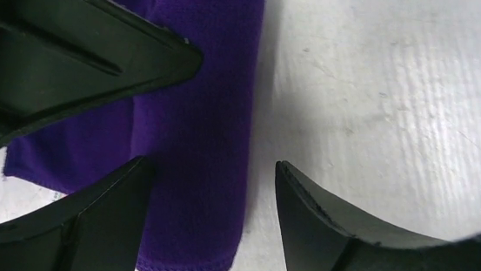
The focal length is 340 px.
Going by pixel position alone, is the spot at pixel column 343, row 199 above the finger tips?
no
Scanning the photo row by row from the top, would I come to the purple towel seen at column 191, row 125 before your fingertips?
yes
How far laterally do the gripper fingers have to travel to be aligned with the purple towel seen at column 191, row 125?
0.4 inches left
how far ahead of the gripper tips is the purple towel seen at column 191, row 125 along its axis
0.6 inches
